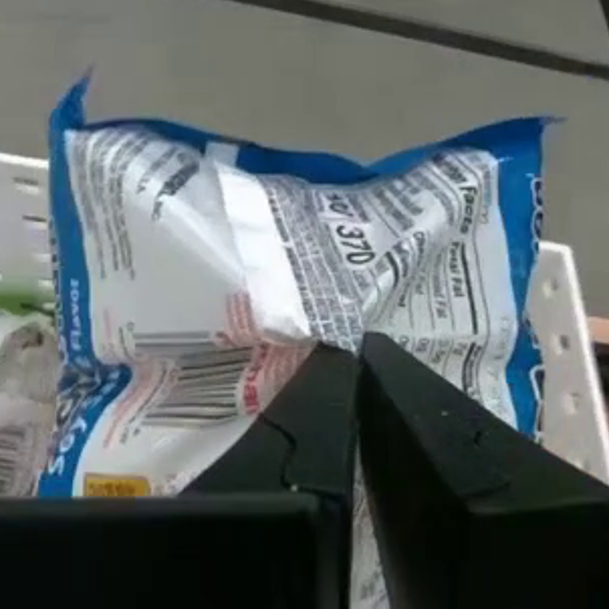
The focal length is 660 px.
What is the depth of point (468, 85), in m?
1.843
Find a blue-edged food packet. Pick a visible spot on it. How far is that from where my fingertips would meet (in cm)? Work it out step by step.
Where the fingertips would meet: pixel (361, 366), depth ~ 11.0 cm
Blue-edged food packet: pixel (245, 253), depth ~ 11.0 cm
Forward = object depth - fingertip depth = 11.0 - 11.0 = 0.0 cm
Right of the fingertips ~ -1.9 cm
Down from the fingertips ~ -1.9 cm
Straight-line distance = sqrt(forward**2 + right**2 + down**2) = sqrt(0.0**2 + (-1.9)**2 + (-1.9)**2) = 2.7 cm
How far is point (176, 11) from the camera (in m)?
1.752
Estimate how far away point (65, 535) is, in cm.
3.5
